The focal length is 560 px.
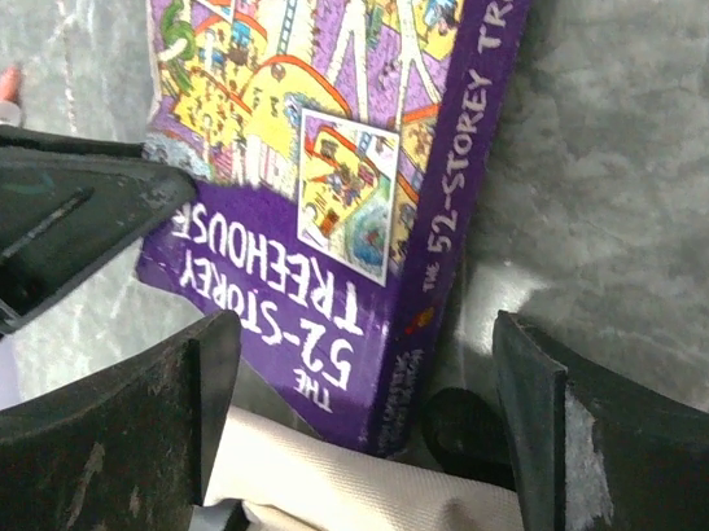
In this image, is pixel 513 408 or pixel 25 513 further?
pixel 513 408

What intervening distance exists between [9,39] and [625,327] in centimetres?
45.3

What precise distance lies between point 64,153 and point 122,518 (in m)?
0.166

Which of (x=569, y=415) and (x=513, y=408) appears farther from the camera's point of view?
(x=513, y=408)

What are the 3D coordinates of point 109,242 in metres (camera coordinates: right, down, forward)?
(-0.093, -0.009, 0.220)

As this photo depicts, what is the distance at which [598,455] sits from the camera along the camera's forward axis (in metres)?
0.074

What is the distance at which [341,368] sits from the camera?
0.545 ft

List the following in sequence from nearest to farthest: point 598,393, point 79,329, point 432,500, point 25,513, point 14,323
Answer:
point 25,513 < point 598,393 < point 432,500 < point 14,323 < point 79,329

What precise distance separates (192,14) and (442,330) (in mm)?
129

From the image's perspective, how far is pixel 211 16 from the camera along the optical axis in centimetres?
17.7

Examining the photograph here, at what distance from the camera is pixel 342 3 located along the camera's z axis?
13.5 cm

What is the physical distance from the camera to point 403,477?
5.83 inches

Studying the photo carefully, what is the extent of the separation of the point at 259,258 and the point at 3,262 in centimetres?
10.2

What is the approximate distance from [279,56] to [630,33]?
0.091 metres

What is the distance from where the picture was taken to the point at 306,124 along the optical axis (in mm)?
155

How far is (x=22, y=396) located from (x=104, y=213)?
0.568 meters

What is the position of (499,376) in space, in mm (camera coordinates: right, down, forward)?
(36, 27, 135)

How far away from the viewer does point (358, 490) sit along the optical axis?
0.147m

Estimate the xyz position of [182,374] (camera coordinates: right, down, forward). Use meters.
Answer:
(-0.033, 0.021, 0.111)

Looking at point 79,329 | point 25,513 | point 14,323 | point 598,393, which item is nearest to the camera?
point 25,513

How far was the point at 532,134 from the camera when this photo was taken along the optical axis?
0.434 feet

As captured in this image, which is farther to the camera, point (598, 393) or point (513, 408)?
point (513, 408)

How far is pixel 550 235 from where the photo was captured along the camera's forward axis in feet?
0.442
